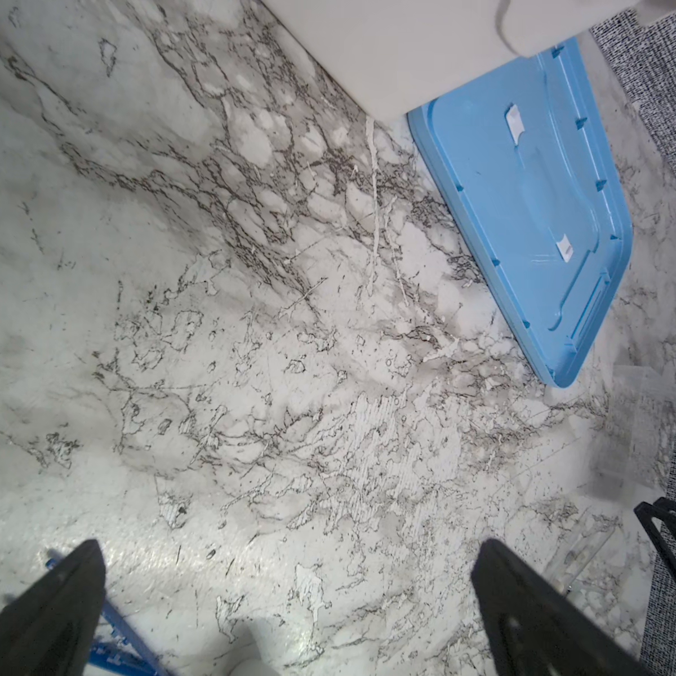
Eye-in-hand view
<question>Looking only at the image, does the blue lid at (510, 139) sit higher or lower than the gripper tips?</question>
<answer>The blue lid at (510, 139) is higher in the image.</answer>
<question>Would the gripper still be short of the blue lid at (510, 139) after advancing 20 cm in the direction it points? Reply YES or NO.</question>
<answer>YES</answer>
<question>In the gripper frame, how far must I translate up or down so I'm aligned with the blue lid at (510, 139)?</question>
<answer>Move 9.2 cm up.</answer>
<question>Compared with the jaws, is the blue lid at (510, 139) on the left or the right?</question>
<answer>Pretty sure it's right.</answer>
